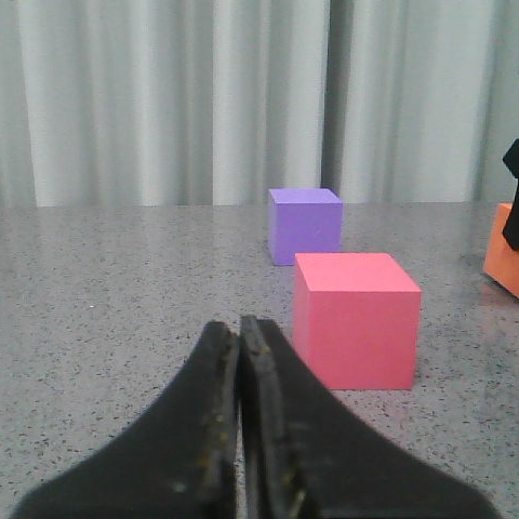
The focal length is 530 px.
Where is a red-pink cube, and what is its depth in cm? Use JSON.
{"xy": [358, 302], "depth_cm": 28.5}
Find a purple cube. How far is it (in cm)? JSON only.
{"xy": [305, 216], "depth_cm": 47.9}
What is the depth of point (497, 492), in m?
0.23
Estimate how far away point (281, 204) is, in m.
0.47
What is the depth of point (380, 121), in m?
0.71
